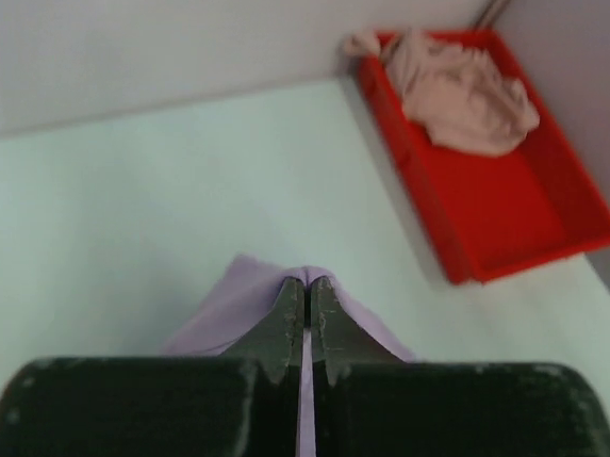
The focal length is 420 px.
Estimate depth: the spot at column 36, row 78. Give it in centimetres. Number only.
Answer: 48.6
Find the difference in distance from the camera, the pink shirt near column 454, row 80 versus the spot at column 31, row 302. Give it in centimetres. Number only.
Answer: 29.4
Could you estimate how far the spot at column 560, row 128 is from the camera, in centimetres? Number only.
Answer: 71.2
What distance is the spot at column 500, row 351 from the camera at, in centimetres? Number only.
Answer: 57.2
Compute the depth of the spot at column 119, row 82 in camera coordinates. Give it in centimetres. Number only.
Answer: 54.4
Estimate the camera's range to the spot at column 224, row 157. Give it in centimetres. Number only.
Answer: 60.2
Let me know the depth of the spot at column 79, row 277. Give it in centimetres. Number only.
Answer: 48.0
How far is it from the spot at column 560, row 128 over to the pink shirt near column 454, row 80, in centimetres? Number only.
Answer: 20.3
